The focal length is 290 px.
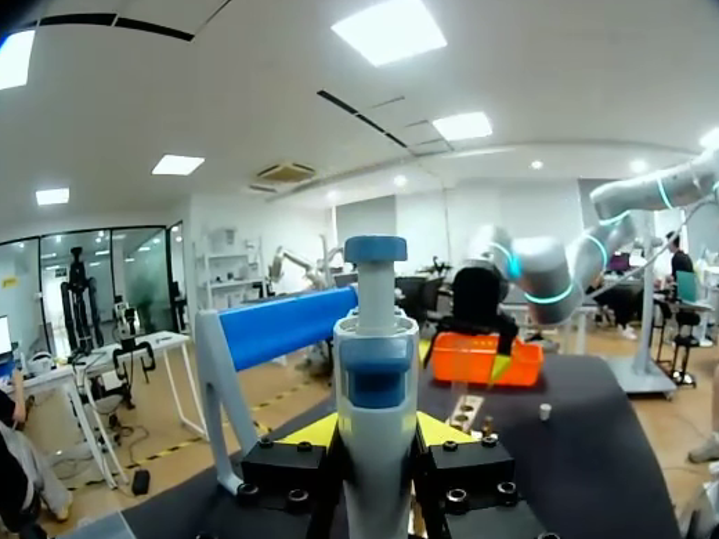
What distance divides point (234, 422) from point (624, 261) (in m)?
5.86

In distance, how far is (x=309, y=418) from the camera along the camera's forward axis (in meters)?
0.55

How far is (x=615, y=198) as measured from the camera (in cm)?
52.8

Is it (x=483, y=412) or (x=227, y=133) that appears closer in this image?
(x=483, y=412)

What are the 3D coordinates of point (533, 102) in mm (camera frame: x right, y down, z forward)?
(1693, -1761, 2247)

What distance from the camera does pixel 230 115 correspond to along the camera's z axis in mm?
2376

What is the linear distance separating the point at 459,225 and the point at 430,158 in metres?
1.84

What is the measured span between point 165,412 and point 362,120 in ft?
11.24

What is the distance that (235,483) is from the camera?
1.028ft

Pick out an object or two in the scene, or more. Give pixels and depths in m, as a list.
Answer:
- pipette (375, 418): 0.082 m

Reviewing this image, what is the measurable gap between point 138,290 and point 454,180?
20.899 feet

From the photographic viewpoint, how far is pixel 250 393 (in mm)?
2398

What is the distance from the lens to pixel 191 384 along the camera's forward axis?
60.15 inches

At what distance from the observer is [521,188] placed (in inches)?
185.36

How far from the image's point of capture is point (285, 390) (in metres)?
2.45

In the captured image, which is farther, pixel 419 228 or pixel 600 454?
pixel 419 228

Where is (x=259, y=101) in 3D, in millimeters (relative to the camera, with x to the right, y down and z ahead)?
(-919, -1558, 2264)

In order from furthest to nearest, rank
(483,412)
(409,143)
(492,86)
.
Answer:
1. (409,143)
2. (492,86)
3. (483,412)
